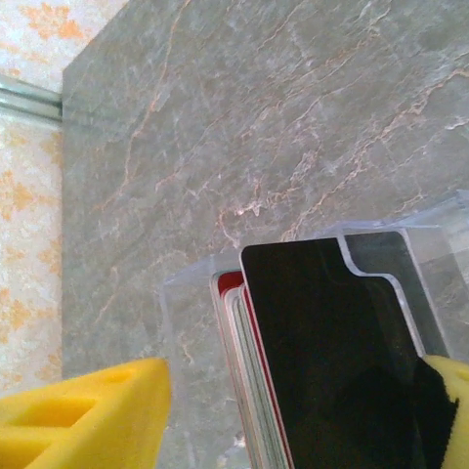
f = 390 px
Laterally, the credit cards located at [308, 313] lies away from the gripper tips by 0.5 cm to the right.
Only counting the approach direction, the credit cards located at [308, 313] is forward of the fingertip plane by 1.4 cm.
